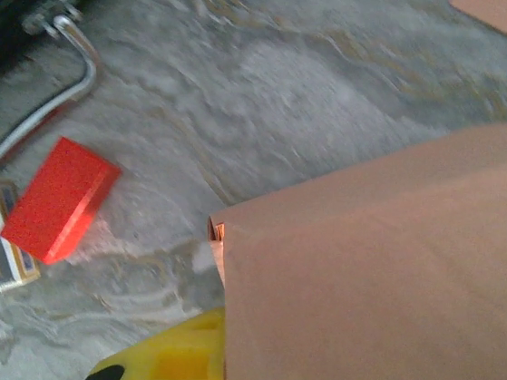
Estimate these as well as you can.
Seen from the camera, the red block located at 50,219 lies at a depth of 18 cm.
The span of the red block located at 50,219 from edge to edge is 4 cm.
